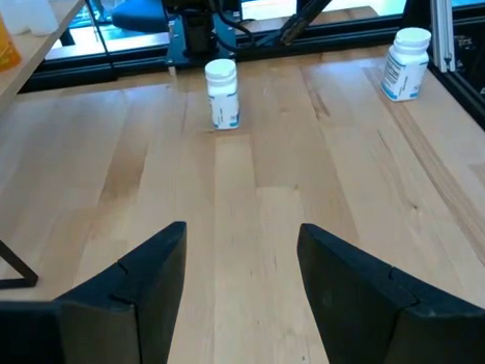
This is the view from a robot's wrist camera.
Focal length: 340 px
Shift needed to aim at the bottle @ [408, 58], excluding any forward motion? Right 23.6 cm and up 5.6 cm.
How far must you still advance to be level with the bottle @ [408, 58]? 35.6 cm.
